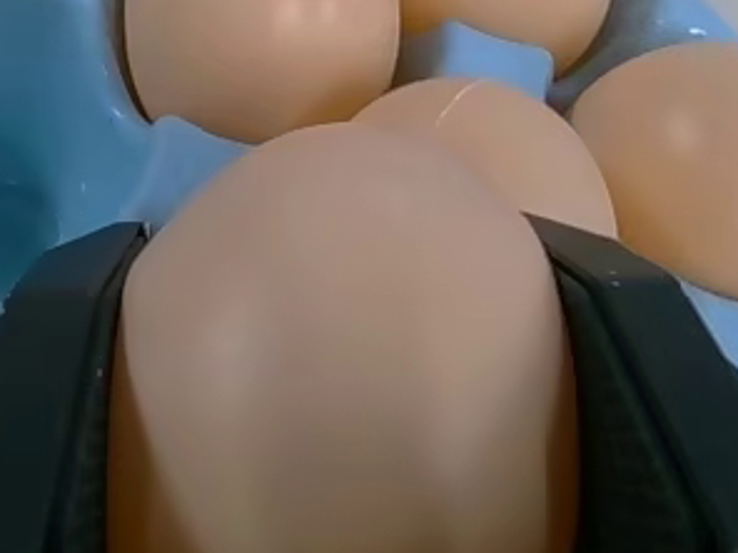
| egg pixel | x=330, y=379 |
